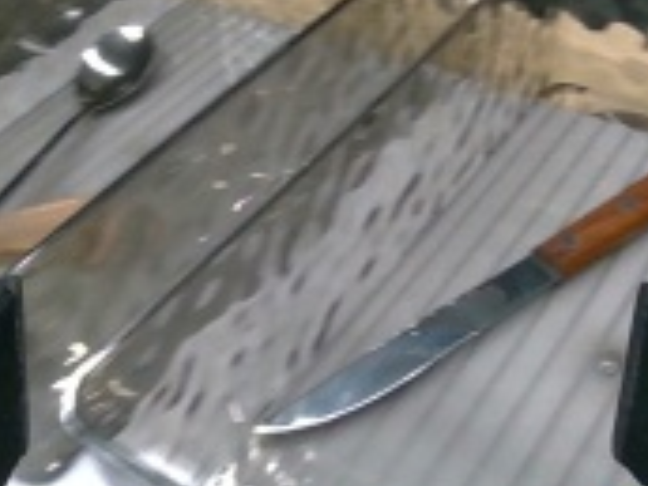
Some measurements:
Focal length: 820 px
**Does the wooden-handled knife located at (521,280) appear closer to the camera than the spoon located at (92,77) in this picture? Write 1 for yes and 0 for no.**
1

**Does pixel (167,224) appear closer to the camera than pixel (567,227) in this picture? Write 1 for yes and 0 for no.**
1

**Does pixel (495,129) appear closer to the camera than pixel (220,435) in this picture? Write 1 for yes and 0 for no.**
0

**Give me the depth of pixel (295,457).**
Roughly 23.5 centimetres

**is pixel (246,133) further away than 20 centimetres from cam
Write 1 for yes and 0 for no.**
1

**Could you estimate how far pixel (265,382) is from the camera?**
Roughly 23.8 centimetres

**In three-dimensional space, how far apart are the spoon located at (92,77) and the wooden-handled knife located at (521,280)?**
Roughly 20.2 centimetres

